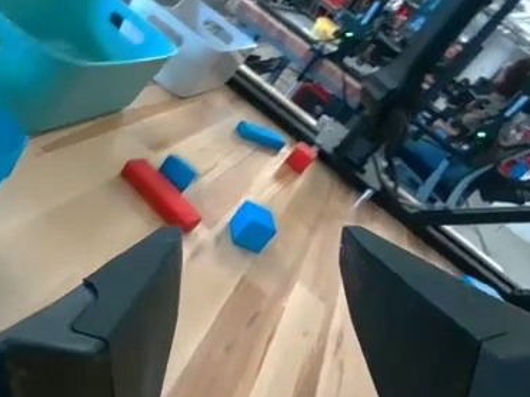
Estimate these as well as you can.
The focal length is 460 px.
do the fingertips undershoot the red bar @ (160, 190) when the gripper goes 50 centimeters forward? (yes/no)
No
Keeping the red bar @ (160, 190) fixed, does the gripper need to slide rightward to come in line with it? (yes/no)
No
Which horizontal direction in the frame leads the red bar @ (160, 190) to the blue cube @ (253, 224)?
Right
